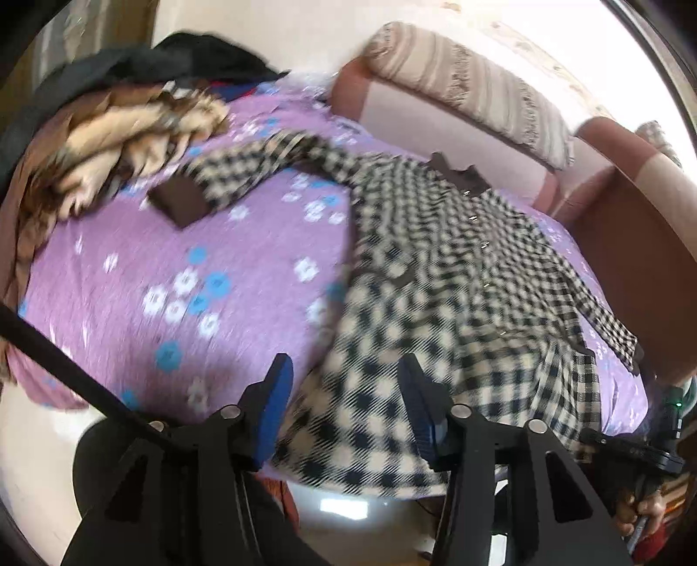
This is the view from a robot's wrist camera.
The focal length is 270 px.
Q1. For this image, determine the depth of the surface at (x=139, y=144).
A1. Approx. 24.5 centimeters.

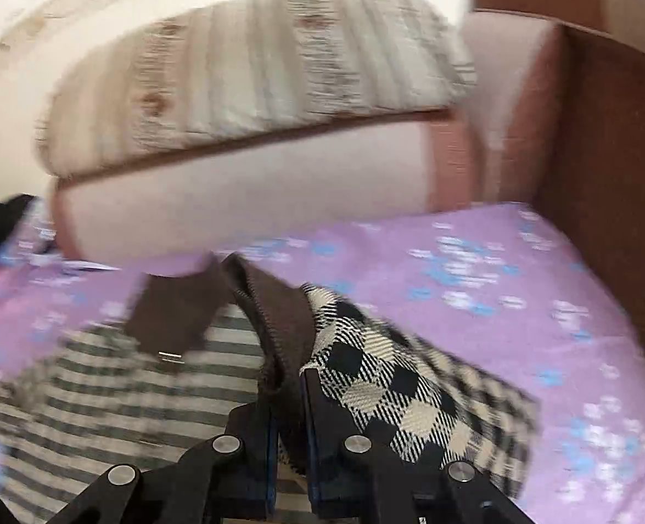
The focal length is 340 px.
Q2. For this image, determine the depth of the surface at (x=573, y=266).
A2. Approx. 42.2 centimeters.

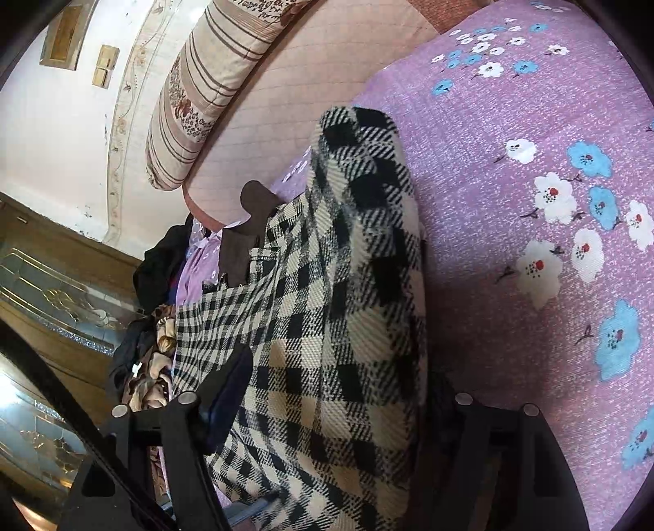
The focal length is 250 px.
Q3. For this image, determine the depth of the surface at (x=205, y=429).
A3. Approx. 6.3 centimeters.

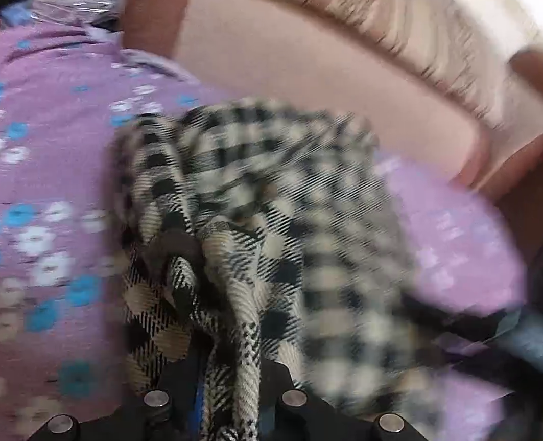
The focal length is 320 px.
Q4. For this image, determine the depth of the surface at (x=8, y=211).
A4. Approx. 16.6 centimeters.

